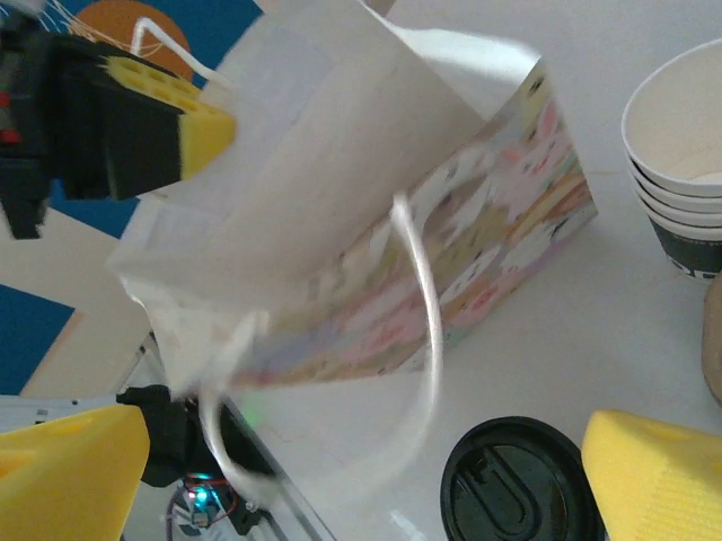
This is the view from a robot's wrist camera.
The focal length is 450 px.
With two side-by-side cameras at this spot, which would have the bigger pixel offset between views: the lid located at (514, 485) or the white handle located at (329, 490)?
=> the lid
If a scanner bar swept this photo starting at its right side, which would it pass over sooner, the white handle located at (329, 490) or the lid located at (514, 485)?
=> the lid
If you moved straight from the lens to each object at the same pace, which trip, to the white handle located at (329, 490) or the lid located at (514, 485), would be quicker?
=> the lid
To pan the camera from the lid located at (514, 485) toward the white handle located at (329, 490), which way should it not turn, left or right?
=> right
